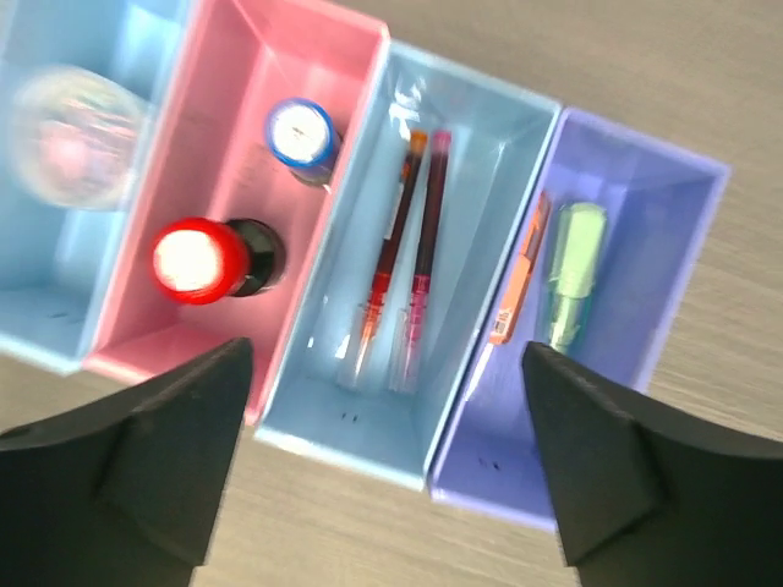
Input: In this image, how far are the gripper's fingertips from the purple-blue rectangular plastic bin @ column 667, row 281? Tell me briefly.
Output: About 0.136 metres.
